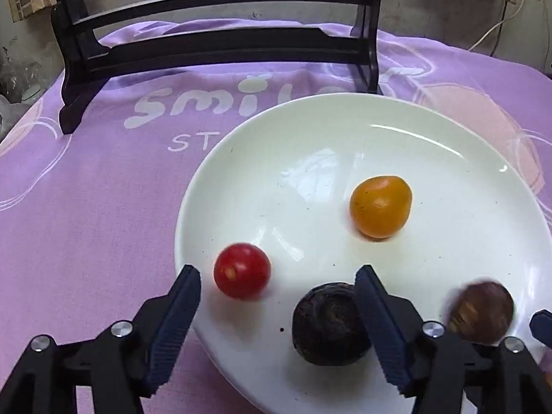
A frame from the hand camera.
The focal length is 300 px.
Suppose the white plate at pixel (x=449, y=150) gets flicked horizontally so it leaves the picture as soon as possible. Does it go left or right?
[A] right
[B] left
[A]
Exchanging the orange fruit at pixel (x=380, y=207) with the red cherry tomato at pixel (x=241, y=270), does the red cherry tomato at pixel (x=241, y=270) travel toward the image's right or left side?
[A] left
[B] right
[B]
Would a rightward swipe starting at the painted round screen, as seen by the camera, head toward the orange fruit at pixel (x=380, y=207)?
[A] yes
[B] no
[A]
In pixel coordinates where y counts downward from the top row, which of the orange fruit at pixel (x=380, y=207) or the painted round screen has the larger y value?
[A] the painted round screen
[B] the orange fruit
[B]
If this photo were flipped upside down, would the dark round fruit at pixel (x=329, y=322) appear above the orange fruit at pixel (x=380, y=207)?
[A] yes
[B] no
[A]
Suppose the dark round fruit at pixel (x=329, y=322) is dragged straight away from the painted round screen. Which way does it move in the camera's view, left or right?
[A] right
[B] left
[A]
